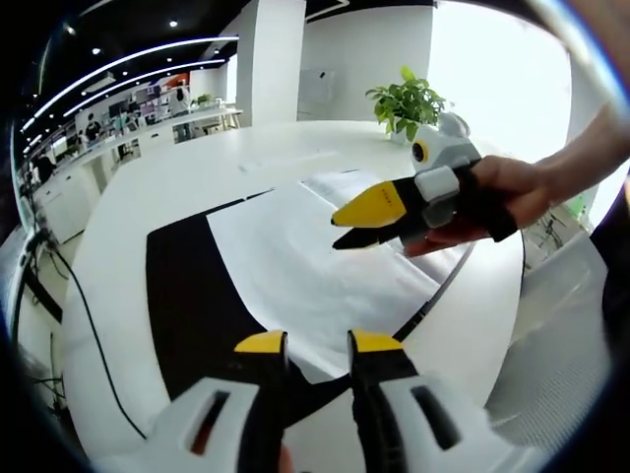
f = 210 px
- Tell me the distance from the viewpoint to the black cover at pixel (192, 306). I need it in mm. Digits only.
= 178
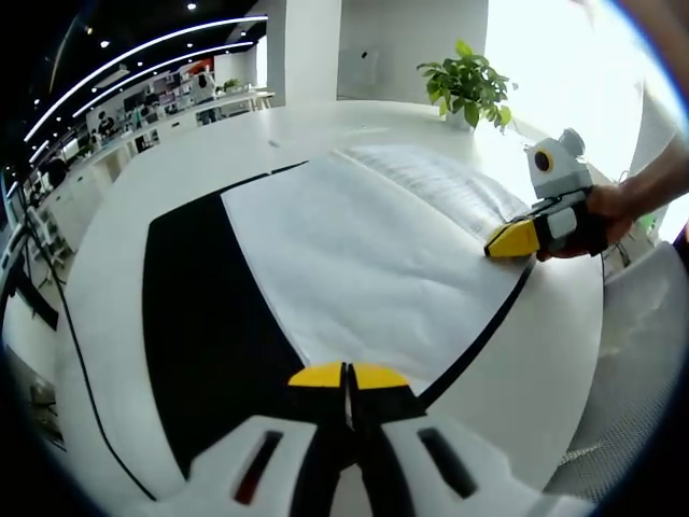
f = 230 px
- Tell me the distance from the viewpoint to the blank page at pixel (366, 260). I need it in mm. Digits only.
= 178
